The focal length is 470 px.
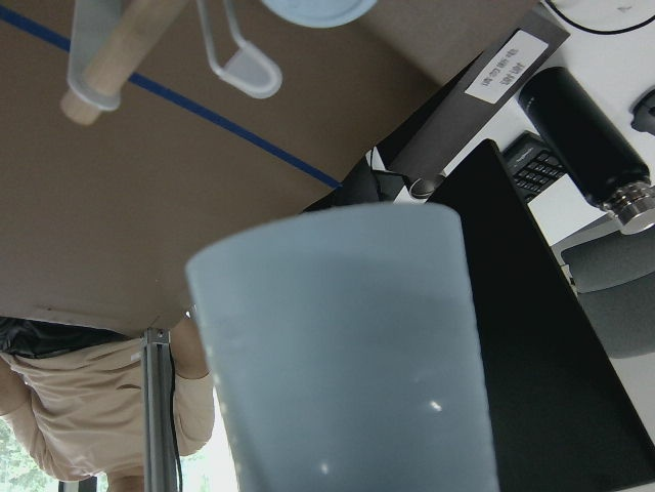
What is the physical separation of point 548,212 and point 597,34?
1.327 ft

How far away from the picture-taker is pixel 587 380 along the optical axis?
34.5 cm

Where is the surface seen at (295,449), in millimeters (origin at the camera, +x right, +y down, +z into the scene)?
(-8, 48, 112)

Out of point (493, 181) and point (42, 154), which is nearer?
point (42, 154)

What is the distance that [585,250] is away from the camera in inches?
67.49

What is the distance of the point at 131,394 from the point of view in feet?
3.916

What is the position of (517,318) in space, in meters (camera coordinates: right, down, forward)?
(0.162, 0.064, 0.408)

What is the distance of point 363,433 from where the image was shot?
0.359ft

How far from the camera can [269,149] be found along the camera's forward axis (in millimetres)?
457

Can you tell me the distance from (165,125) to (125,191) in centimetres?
9.1

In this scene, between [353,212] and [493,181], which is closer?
[353,212]

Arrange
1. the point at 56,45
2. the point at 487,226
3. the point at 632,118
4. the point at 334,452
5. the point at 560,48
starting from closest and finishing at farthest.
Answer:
the point at 334,452 < the point at 56,45 < the point at 487,226 < the point at 560,48 < the point at 632,118

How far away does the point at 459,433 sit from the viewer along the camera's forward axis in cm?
11.9

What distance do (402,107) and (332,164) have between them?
9.3cm

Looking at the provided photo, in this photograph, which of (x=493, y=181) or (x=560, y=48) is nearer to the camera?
(x=493, y=181)

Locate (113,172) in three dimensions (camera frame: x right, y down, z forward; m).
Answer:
(-0.199, -0.066, 0.436)

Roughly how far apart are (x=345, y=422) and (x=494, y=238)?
1.217 ft

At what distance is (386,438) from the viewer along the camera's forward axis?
4.33 inches

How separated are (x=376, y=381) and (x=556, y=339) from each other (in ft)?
1.028

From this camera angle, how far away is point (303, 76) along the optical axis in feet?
1.310

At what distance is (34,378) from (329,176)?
38.08 inches

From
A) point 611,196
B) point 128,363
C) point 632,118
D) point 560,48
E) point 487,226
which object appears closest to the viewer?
point 487,226

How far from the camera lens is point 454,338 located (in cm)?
12.3
